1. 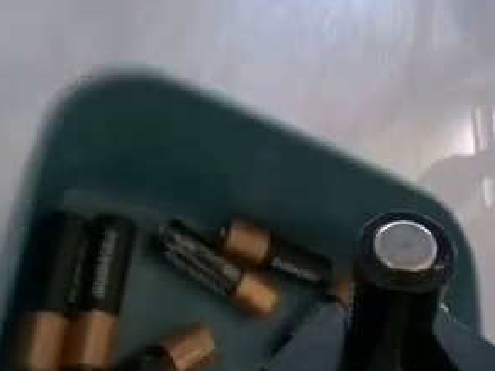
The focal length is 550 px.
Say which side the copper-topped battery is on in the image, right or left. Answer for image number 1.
Left
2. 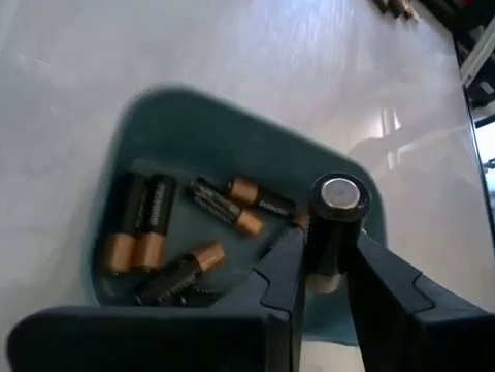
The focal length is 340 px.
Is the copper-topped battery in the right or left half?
Left
